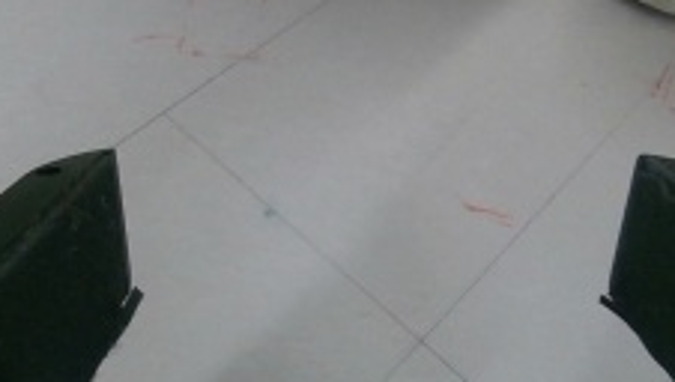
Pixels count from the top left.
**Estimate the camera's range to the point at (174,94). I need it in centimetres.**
Estimated at 18.1 centimetres.

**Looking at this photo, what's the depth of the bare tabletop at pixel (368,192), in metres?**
Depth: 0.170 metres.

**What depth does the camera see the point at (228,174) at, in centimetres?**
About 16.8 centimetres.

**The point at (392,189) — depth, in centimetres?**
Somewhere near 17.1 centimetres.

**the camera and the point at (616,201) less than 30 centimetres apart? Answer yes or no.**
yes

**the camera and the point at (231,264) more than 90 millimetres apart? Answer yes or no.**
yes

